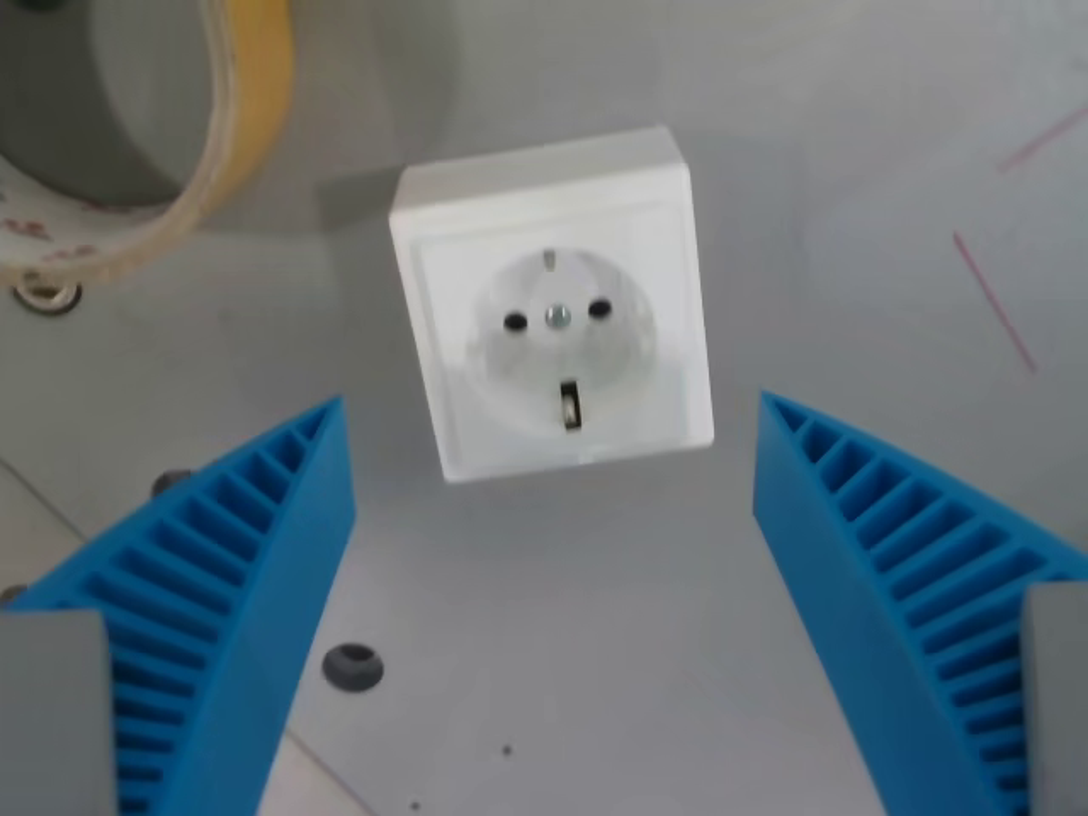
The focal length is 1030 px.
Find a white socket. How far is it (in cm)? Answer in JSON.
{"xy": [549, 259], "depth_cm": 20.7}
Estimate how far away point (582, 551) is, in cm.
28.9
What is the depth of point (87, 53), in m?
0.232
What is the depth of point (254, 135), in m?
0.211
